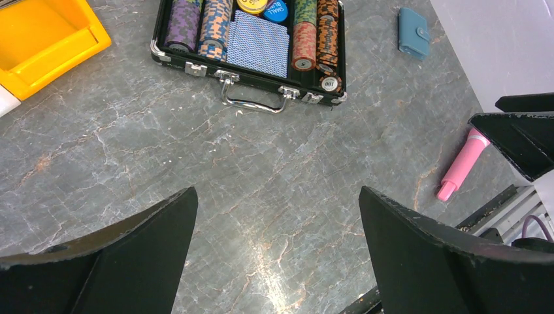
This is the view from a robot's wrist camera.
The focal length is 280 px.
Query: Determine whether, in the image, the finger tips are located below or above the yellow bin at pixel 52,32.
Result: Below
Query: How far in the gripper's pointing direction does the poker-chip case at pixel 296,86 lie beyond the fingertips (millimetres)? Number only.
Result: 275
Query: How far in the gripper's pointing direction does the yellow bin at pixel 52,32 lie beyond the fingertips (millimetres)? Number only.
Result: 255
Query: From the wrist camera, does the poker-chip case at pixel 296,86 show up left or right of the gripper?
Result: right
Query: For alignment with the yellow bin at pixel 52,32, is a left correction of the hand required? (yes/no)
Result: Yes
